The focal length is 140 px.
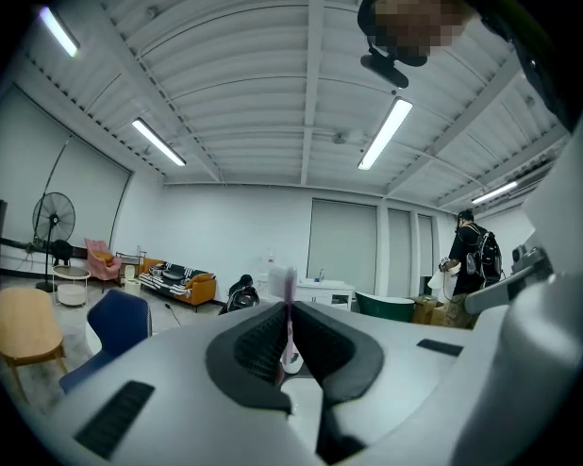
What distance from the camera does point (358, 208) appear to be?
10.186ft

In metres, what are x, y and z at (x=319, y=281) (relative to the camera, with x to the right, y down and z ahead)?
(0.529, 0.921, 2.591)

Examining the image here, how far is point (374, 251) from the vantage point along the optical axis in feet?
9.61

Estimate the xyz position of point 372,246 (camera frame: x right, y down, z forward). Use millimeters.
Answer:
(1805, 305, 2948)

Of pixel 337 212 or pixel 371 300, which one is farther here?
pixel 337 212

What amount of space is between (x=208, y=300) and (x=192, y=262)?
93.4cm

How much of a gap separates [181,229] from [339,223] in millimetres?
3620

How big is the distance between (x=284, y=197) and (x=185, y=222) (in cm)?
239.9

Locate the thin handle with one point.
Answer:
(289, 317)

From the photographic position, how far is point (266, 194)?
3.04 metres

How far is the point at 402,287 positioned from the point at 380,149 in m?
2.95

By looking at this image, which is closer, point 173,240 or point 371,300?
point 371,300

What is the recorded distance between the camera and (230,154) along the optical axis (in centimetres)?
229.0

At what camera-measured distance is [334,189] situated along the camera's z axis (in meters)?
2.85

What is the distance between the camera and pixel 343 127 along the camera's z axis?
5.198 ft

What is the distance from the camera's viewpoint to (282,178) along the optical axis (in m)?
2.88

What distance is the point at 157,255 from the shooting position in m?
2.67

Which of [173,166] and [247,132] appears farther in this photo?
[173,166]
